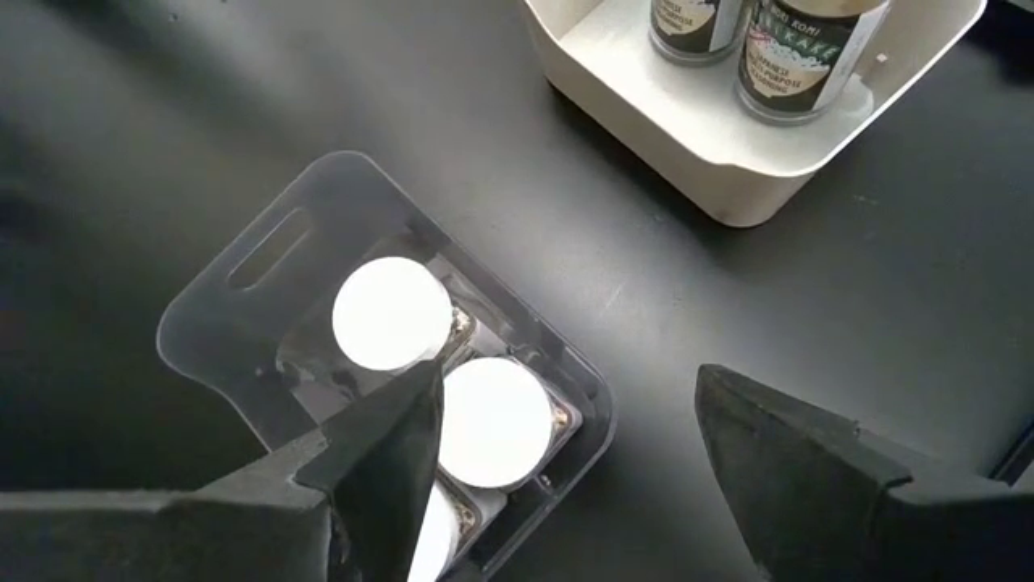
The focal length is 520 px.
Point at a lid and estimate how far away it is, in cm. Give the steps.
Location: (393, 306)
Edge pixels: (335, 332), (447, 294)
Span in the image = sqrt((447 - 335)^2 + (332 - 294)^2) = 118 px
Actual span ≈ 4.7 cm
Distance from the camera = focal length * actual span / span in the image = 520 * 4.7 / 118 = 20.7 cm
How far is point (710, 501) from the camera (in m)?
0.263
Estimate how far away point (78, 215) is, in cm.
38.8
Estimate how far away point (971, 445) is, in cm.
24.8
